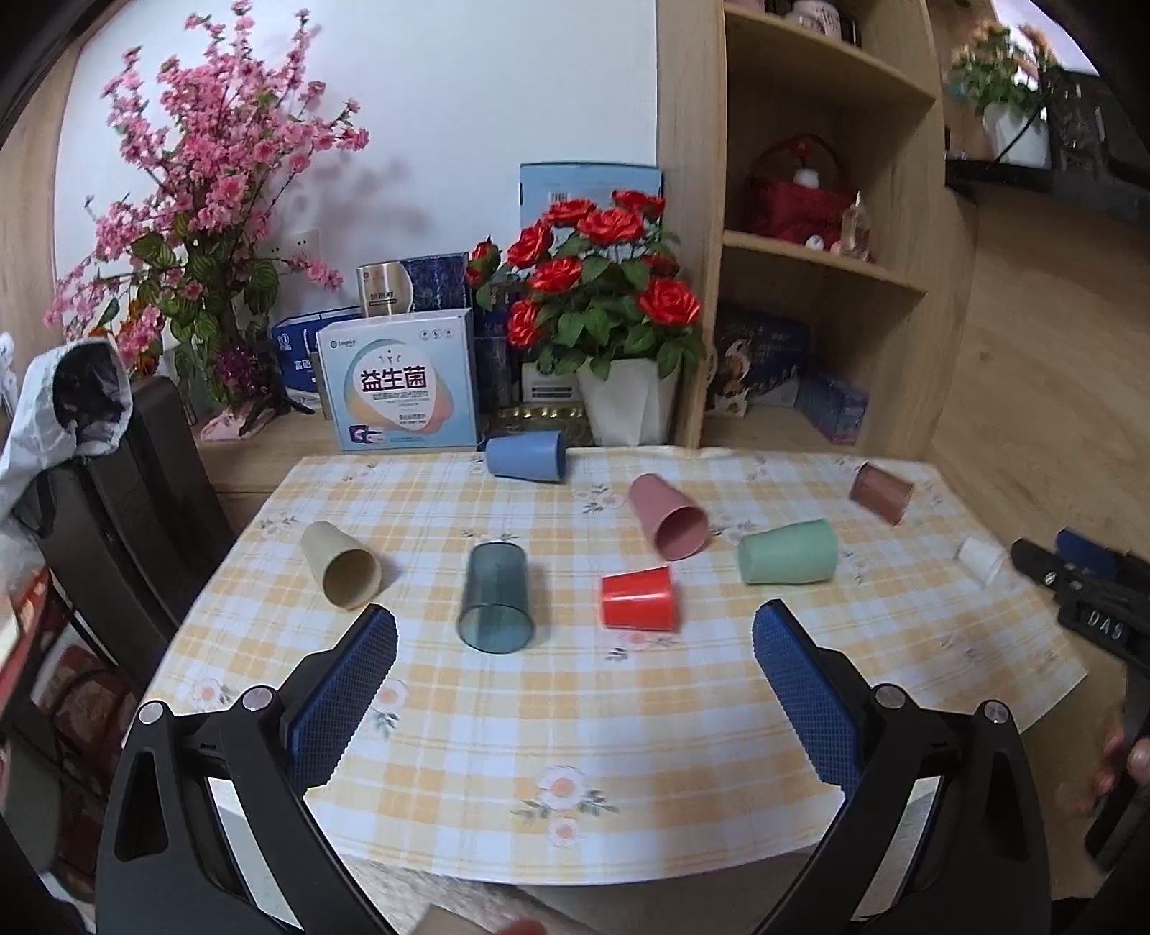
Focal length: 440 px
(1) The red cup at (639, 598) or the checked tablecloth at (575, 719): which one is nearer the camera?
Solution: the checked tablecloth
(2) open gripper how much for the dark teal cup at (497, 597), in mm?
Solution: 60 millimeters
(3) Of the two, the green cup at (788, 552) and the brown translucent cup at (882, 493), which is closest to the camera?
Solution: the green cup
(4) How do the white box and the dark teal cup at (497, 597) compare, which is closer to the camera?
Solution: the dark teal cup
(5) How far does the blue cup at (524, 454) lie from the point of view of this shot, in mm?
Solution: 594 millimeters
